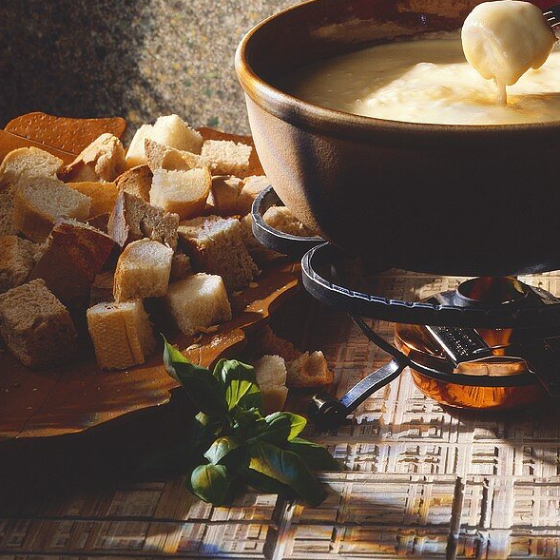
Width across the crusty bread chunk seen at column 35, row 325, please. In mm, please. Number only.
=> 31
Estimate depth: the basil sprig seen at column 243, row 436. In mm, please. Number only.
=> 726
